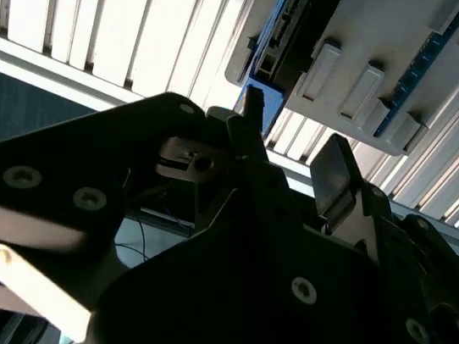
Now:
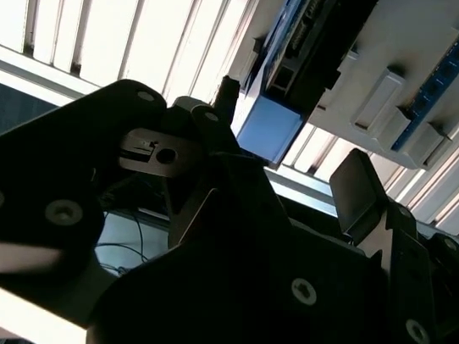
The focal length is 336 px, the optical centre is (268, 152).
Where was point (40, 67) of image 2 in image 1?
[57, 65]
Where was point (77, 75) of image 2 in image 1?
[90, 73]
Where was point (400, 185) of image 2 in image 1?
[385, 171]
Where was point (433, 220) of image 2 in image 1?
[416, 205]
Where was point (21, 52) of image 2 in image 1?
[40, 52]
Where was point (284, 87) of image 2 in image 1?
[268, 71]
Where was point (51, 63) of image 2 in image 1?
[67, 62]
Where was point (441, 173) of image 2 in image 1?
[422, 160]
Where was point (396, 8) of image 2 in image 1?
[374, 9]
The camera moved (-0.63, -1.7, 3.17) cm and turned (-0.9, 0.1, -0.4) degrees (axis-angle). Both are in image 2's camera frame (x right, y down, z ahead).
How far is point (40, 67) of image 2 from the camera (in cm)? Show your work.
In image 1: (57, 65)
Lens distortion: small
Corrected for the turn = (57, 65) rotated by (0.9, -0.1, 0.4) degrees = (56, 58)
Shift in x = 56 - 40 = 16 px
Pixels from centre = 56 - 268 = -212 px
Depth = (focal length * move right - pixels from centre * move ahead) / shift = (336 * (-0.63) - (-212) * 3.17) / 16 = (-211.68 - (-672.04)) / 16 = 460.36 / 16 = 28.8 cm
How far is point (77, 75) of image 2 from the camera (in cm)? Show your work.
In image 1: (90, 73)
Lens distortion: small
Corrected for the turn = (90, 73) rotated by (0.9, -0.1, 0.4) degrees = (89, 66)
Shift in x = 89 - 77 = 12 px
Pixels from centre = 89 - 268 = -179 px
Depth = (focal length * move right - pixels from centre * move ahead) / shift = (336 * (-0.63) - (-179) * 3.17) / 12 = (-211.68 - (-567.43)) / 12 = 355.75 / 12 = 29.6 cm
